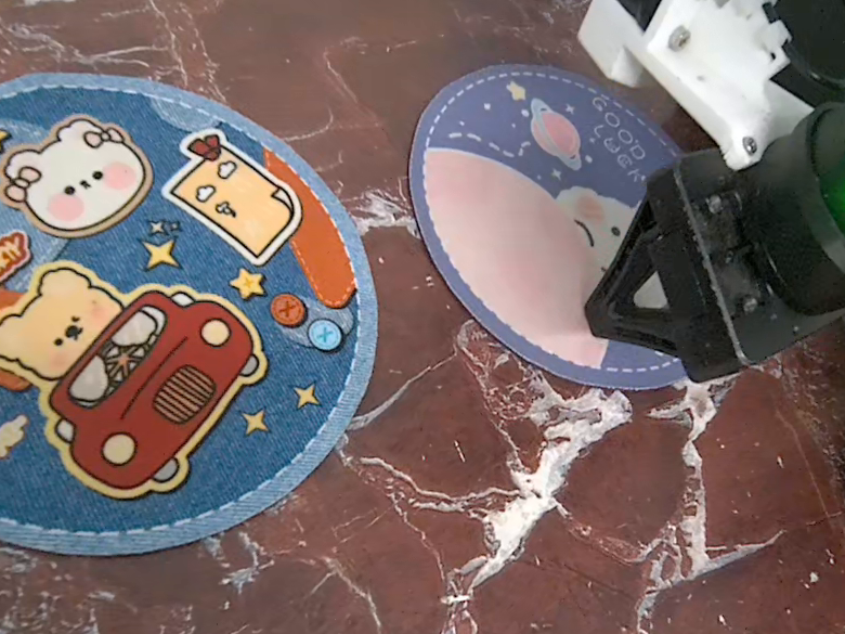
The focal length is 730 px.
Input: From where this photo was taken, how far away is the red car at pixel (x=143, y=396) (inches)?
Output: Depth: 9.8 in.
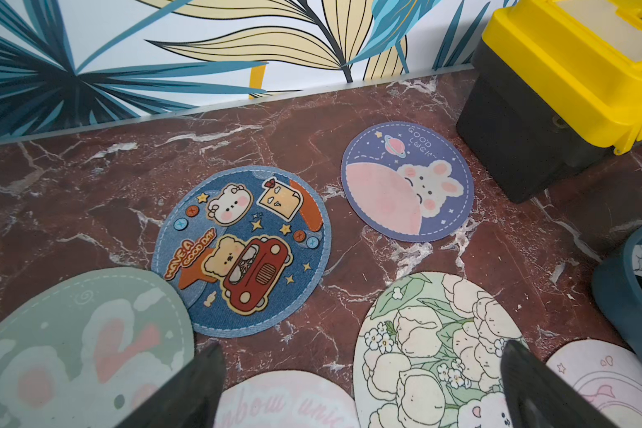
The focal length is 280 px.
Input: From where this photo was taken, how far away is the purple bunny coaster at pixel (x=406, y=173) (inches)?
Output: Depth: 14.6 in.
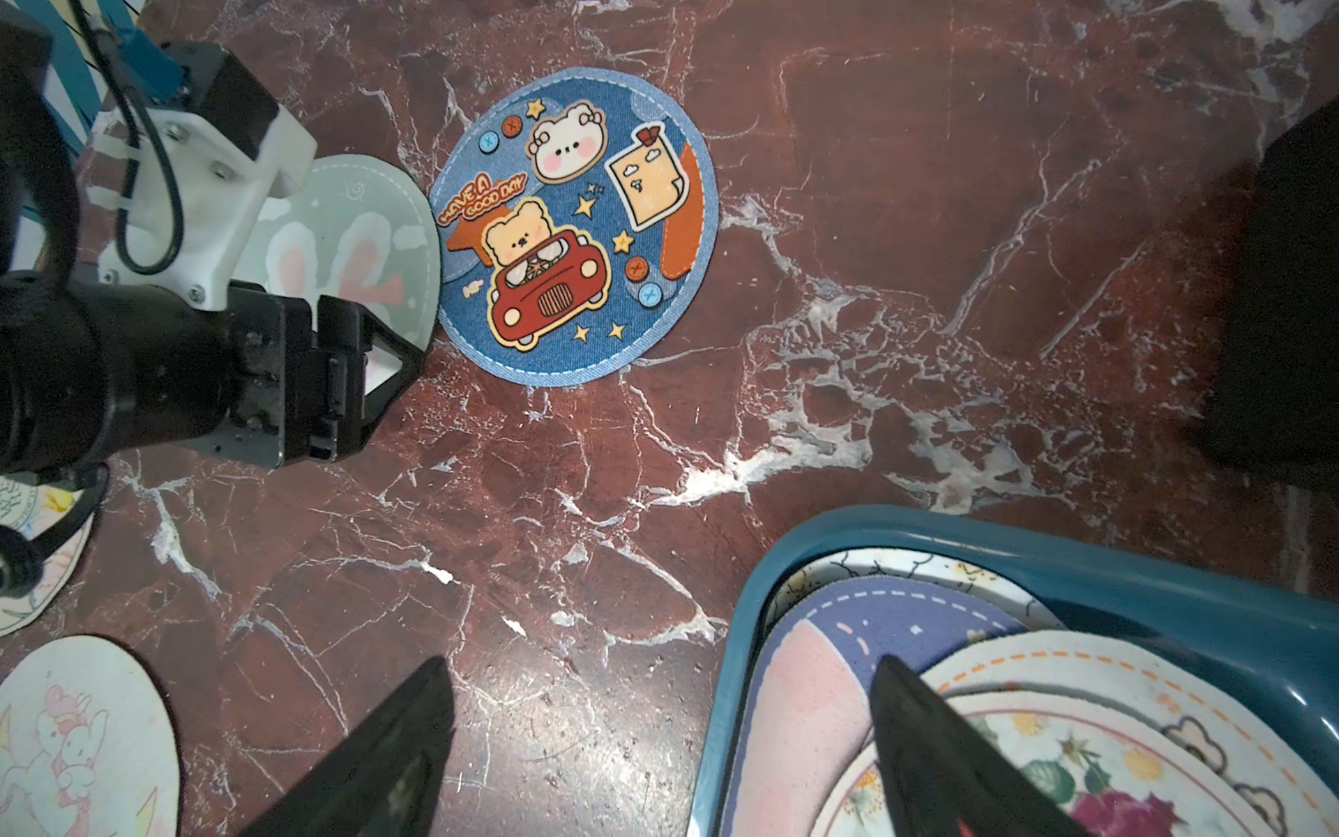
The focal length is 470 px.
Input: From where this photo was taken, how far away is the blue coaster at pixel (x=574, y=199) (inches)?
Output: Depth: 10.9 in.
